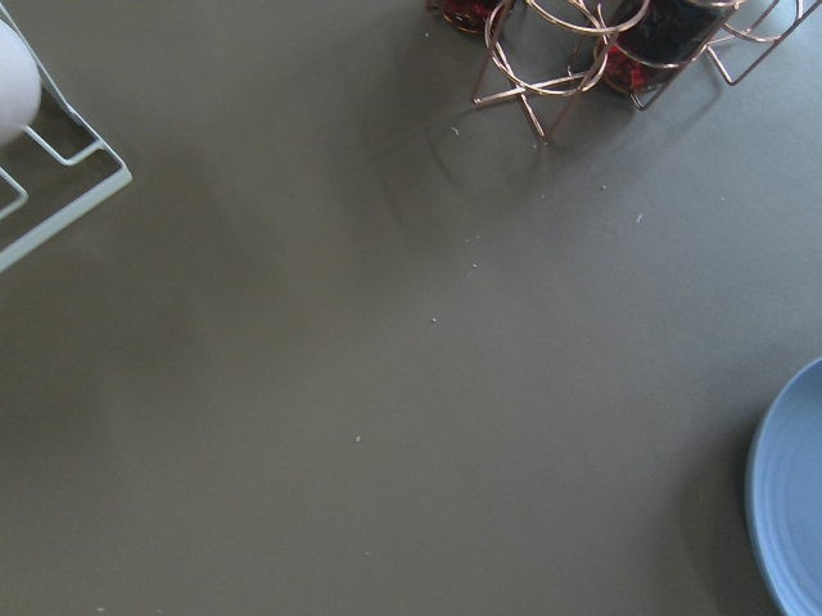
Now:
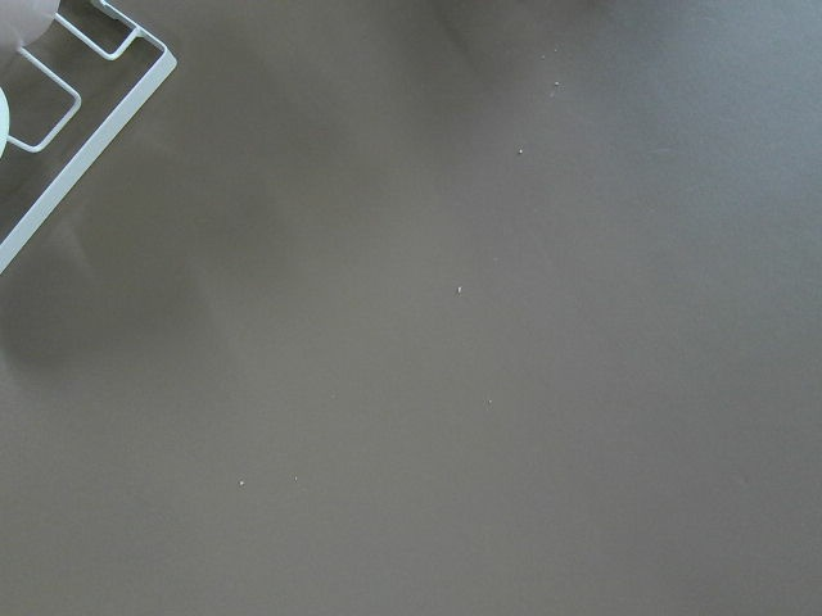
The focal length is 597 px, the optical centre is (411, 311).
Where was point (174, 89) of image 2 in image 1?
[123, 202]
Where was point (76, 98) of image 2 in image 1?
[22, 193]
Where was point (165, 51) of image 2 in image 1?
[122, 167]
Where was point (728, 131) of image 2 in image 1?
[611, 334]
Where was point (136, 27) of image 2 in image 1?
[99, 140]
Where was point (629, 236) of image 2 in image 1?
[517, 413]
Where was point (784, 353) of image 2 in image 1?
[633, 540]
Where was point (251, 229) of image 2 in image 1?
[171, 349]
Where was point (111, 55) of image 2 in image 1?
[67, 161]
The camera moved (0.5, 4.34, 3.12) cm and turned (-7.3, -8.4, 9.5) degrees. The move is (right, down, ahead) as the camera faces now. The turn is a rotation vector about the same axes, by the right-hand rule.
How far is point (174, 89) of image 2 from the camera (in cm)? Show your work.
In image 1: (123, 202)
Lens distortion: small
Corrected for the turn = (123, 202) rotated by (7.3, 8.4, -9.5) degrees = (199, 171)
Shift in y = 171 − 89 = 82 px
Pixels from centre = 171 − 311 = -140 px
Depth = (focal length × move down − pixels from centre × move ahead) / shift = (597 × 4.34 − (-140) × 3.12) / 82 = (2590.98 − (-436.8)) / 82 = 3027.78 / 82 = 36.9 cm
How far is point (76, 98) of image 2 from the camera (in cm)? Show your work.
In image 1: (22, 193)
Lens distortion: small
Corrected for the turn = (22, 193) rotated by (7.3, 8.4, -9.5) degrees = (109, 181)
Shift in y = 181 − 98 = 83 px
Pixels from centre = 181 − 311 = -130 px
Depth = (focal length × move down − pixels from centre × move ahead) / shift = (597 × 4.34 − (-130) × 3.12) / 83 = (2590.98 − (-405.6)) / 83 = 2996.58 / 83 = 36.1 cm
